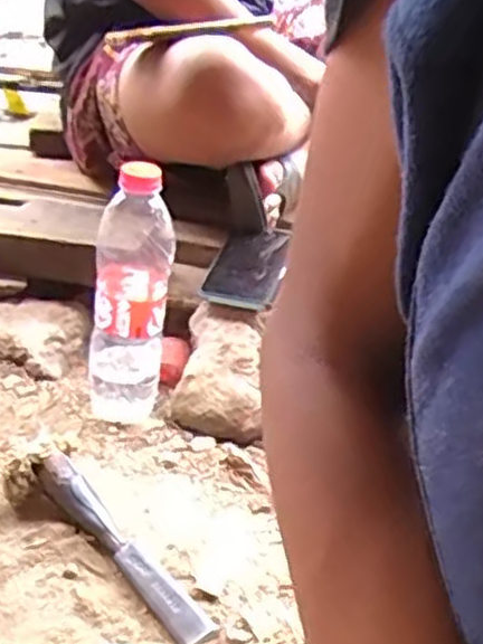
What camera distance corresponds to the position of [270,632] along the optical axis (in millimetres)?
505

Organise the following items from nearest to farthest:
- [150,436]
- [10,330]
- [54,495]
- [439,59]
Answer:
[439,59], [54,495], [150,436], [10,330]

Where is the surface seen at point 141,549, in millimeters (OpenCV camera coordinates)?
(-72, 164, 556)

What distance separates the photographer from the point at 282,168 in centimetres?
90.8

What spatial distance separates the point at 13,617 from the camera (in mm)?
497

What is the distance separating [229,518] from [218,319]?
0.661ft

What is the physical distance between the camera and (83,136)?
0.980 m

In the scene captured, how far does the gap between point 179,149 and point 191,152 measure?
1.4 cm

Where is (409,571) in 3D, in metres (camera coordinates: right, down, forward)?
(0.053, 0.080, 0.251)

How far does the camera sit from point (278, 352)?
299 mm

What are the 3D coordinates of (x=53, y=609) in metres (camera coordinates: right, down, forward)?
(-0.125, 0.191, 0.505)

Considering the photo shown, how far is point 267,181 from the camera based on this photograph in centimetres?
87.1

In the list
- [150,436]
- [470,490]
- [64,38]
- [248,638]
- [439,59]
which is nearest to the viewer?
[439,59]

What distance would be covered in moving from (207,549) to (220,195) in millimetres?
407

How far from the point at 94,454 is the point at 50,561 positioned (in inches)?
4.93

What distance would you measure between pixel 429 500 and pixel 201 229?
628 mm

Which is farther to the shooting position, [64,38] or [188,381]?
[64,38]

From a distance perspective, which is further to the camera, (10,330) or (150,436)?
(10,330)

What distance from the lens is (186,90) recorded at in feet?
2.550

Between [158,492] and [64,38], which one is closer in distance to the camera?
[158,492]

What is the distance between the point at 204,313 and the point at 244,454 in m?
0.144

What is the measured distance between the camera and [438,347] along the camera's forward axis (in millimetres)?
190

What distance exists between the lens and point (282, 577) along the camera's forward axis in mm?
551
